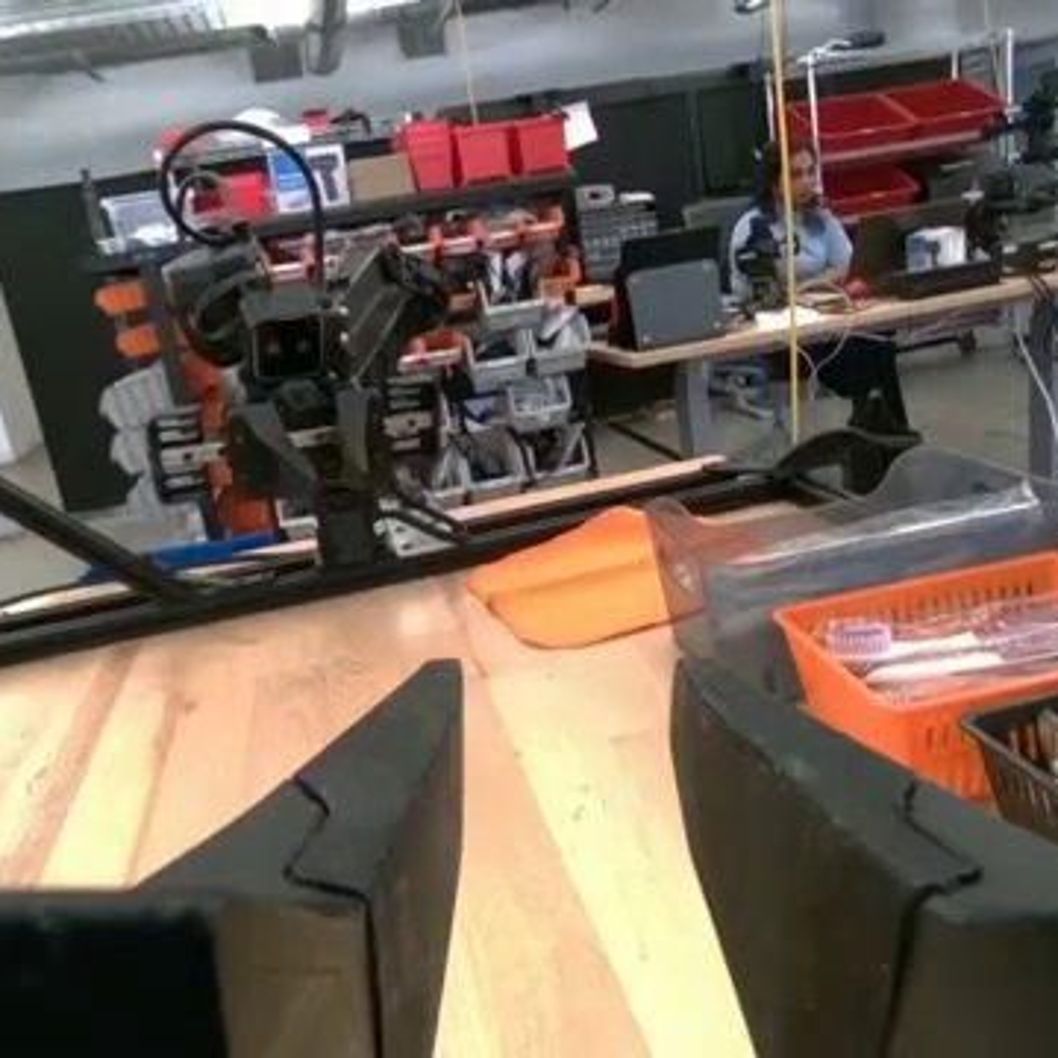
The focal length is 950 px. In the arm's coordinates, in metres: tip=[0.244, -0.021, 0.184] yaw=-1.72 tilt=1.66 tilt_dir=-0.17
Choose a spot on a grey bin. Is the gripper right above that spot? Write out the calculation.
Grey bin: pixel (724, 592)
Where the gripper would land: below the picture
Error right in the picture ≈ 0.099 m
Error up in the picture ≈ 0.360 m
Picture right, in the arm's axes = (cos(yaw), sin(yaw)) = (cos(-1.72), sin(-1.72)) = (-0.149, -0.989)
Picture up, in the arm's axes = (-sin(yaw), cos(yaw)) = (0.989, -0.149)
Move = error right × picture right + error up × picture up = 0.099 × (-0.149, -0.989) + 0.360 × (0.989, -0.149) = (0.341, -0.152) m
Goal = tip + move = (0.244, -0.021) + (0.341, -0.152) = (0.585, -0.173) m
Distance to move = √(0.341² + (-0.152)²) = 0.373 m
Lined up (within 0.02 m)? 0.373 ≥ 0.02, so no
